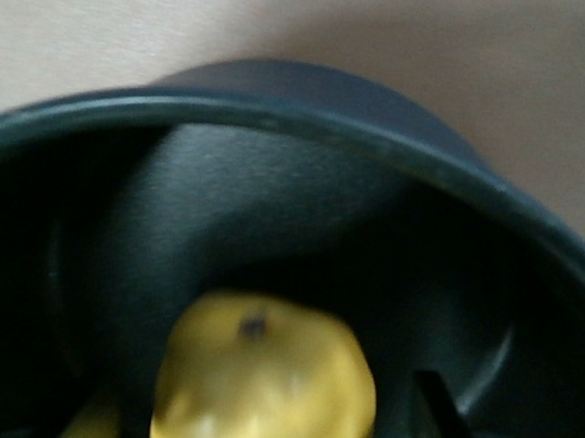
* **finger-to-potato located at x=268, y=403 gap:** 0.03 meters.
